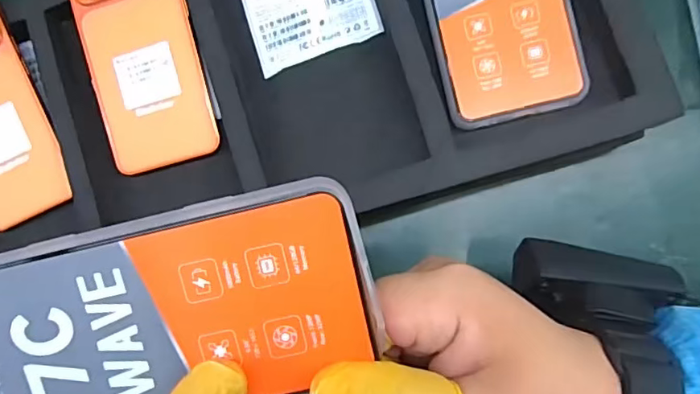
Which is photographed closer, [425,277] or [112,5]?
[425,277]

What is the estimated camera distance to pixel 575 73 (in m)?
0.344

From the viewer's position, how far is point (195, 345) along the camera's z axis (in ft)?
0.636

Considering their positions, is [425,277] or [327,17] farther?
[327,17]

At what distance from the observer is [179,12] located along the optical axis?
0.358 metres

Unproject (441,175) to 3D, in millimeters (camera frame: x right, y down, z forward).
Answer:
(53, -12, 336)

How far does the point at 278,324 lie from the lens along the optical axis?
196mm

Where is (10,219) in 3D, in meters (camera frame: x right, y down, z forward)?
(-0.246, 0.016, 0.370)

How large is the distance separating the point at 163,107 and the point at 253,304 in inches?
8.54

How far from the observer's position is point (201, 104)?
14.17 inches

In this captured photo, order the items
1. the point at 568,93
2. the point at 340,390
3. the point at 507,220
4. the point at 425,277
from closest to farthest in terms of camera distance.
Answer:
the point at 340,390, the point at 425,277, the point at 568,93, the point at 507,220

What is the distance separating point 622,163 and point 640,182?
0.017 m

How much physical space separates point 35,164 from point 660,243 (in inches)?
16.72

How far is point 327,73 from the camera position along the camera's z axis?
37.2cm

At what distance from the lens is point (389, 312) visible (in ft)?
0.695

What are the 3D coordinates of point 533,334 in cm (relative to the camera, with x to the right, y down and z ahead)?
(6.9, 5.3, 21.7)

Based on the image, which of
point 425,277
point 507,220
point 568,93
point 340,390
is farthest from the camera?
point 507,220

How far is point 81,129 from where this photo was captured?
36.1cm

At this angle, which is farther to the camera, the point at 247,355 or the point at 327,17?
the point at 327,17

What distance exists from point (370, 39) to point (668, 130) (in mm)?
204

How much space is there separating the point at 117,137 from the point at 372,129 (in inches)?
6.83

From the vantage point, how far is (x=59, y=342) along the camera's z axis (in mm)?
190

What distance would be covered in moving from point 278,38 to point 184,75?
0.224ft
